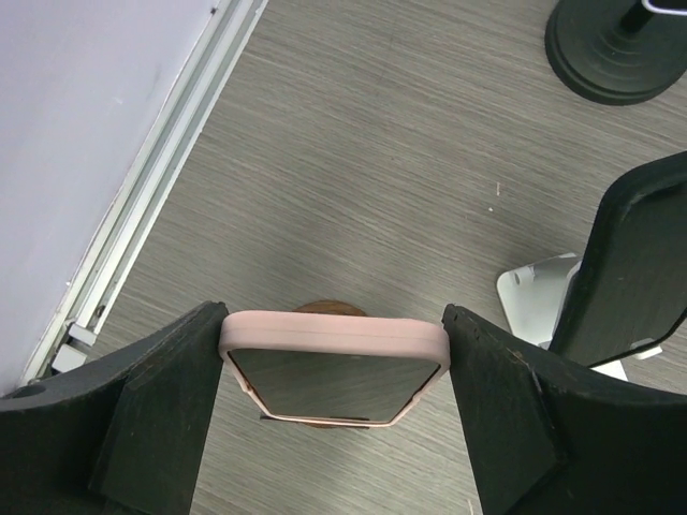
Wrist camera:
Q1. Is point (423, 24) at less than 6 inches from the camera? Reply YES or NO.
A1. NO

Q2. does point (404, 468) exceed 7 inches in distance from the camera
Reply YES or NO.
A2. YES

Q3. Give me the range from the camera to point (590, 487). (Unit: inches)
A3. roughly 2.6 inches

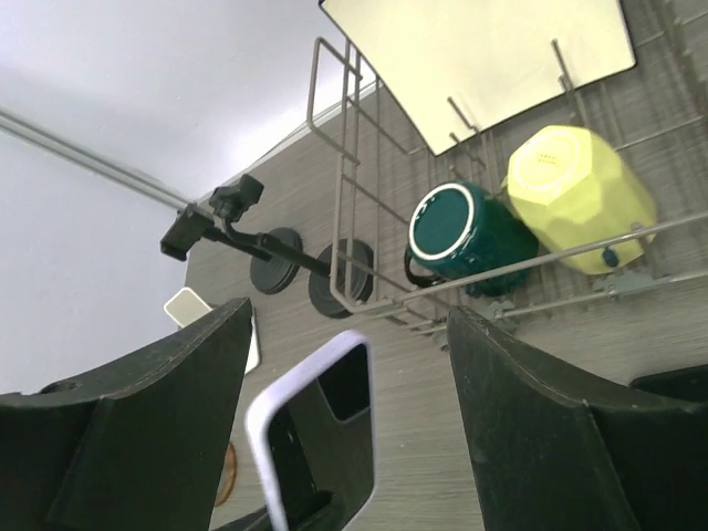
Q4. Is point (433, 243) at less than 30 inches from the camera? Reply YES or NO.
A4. YES

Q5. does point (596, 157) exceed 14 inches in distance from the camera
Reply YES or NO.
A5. NO

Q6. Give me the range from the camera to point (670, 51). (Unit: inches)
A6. roughly 16.2 inches

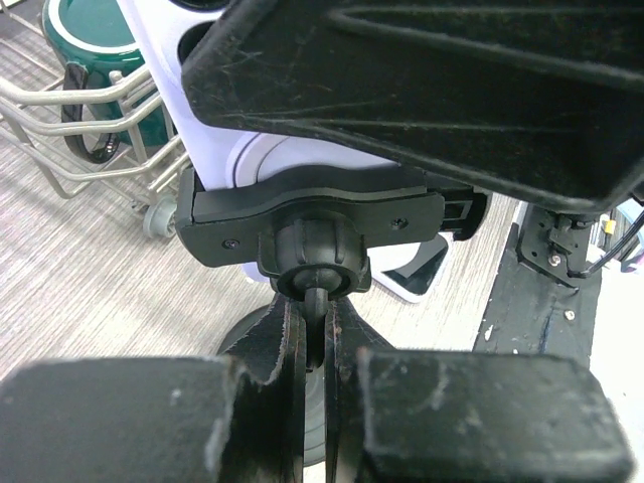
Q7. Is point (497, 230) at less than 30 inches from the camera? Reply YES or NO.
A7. YES

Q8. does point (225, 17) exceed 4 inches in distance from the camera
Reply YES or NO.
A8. NO

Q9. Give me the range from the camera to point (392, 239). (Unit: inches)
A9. roughly 4.8 inches

